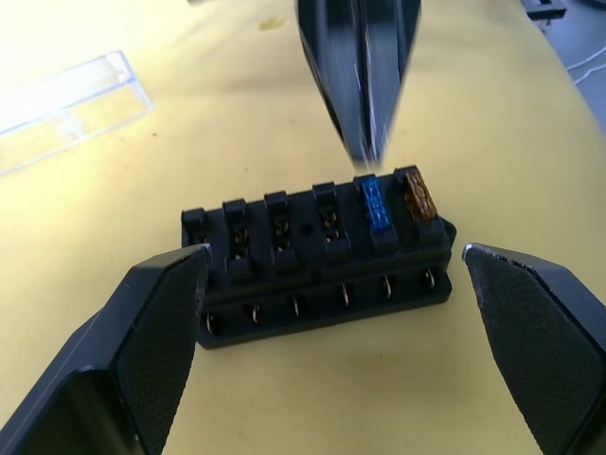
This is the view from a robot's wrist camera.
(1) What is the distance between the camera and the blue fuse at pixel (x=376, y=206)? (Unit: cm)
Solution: 12.5 cm
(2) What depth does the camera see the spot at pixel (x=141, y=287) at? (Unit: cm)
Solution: 6.9 cm
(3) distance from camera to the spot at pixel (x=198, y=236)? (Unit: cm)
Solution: 13.2 cm
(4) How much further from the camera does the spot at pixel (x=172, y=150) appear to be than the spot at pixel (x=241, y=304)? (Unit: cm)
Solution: 7.6 cm
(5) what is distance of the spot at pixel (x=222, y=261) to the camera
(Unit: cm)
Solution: 12.5 cm
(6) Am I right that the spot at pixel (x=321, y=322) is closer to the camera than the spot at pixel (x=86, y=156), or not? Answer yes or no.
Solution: yes
